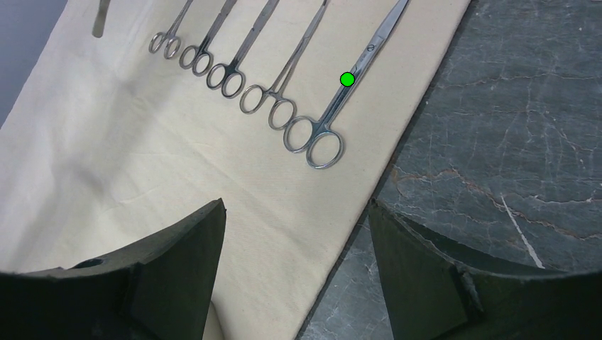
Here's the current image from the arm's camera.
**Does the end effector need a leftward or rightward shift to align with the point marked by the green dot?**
right

